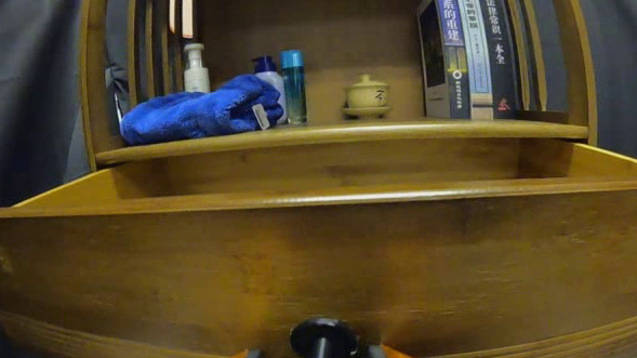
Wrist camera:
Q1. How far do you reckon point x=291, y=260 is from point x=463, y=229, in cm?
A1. 6.4

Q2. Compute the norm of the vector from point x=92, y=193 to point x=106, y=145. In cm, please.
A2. 9.5

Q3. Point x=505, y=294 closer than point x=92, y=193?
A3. yes

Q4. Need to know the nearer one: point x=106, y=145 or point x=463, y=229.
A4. point x=463, y=229

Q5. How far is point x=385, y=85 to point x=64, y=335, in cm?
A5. 58.1

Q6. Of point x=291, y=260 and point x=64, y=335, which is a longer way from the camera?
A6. point x=64, y=335

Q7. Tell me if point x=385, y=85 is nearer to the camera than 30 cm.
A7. no

